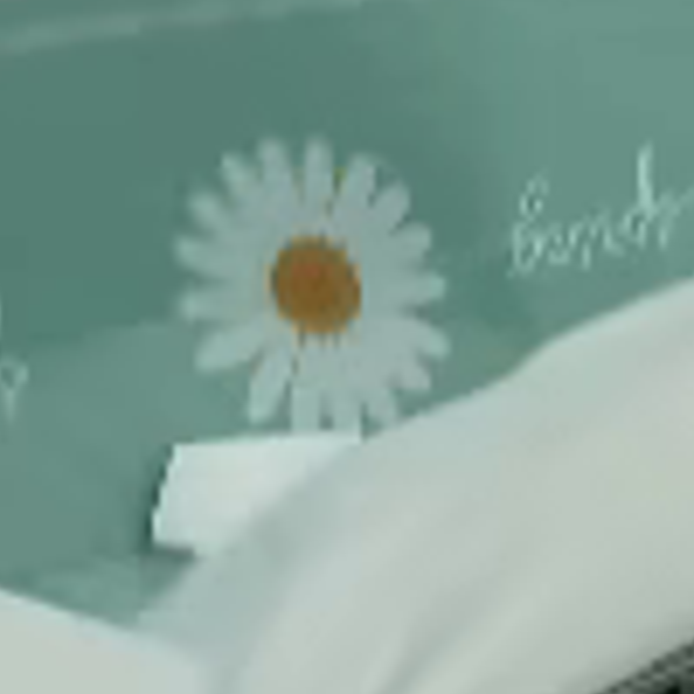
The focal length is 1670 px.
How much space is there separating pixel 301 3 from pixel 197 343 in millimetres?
145

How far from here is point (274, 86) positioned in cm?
63.3

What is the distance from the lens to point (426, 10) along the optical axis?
680mm

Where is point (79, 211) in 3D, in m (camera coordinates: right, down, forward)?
(-0.092, -0.047, 0.577)

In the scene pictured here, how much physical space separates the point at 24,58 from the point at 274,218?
0.107 metres

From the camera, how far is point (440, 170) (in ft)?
2.183

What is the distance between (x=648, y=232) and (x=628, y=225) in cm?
1.1

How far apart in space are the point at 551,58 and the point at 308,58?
118mm

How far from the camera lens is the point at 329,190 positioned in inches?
25.01

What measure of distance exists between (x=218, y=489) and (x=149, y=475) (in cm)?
2.6

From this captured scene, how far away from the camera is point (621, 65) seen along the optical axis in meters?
0.728

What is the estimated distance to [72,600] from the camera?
0.547m

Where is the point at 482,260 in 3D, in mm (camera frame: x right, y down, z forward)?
(52, -33, 666)

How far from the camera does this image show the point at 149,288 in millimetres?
584

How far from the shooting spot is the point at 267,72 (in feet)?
2.075

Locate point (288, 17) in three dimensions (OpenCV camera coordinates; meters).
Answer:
(-0.023, -0.123, 0.643)

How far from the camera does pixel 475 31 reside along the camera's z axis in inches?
27.20

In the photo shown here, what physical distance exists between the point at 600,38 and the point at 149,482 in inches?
11.43
